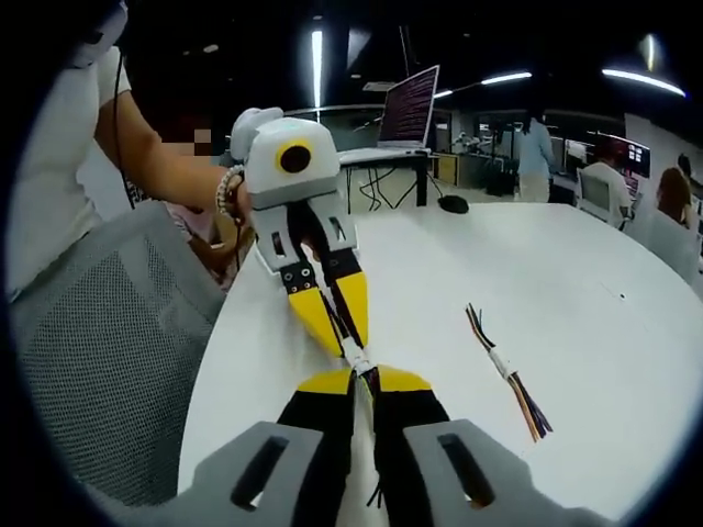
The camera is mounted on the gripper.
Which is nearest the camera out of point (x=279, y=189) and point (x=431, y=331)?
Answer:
point (x=279, y=189)
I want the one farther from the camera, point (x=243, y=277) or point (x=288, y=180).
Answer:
point (x=243, y=277)
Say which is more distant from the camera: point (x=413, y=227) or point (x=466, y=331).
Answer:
point (x=413, y=227)
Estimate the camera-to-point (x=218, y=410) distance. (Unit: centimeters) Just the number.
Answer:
14.0
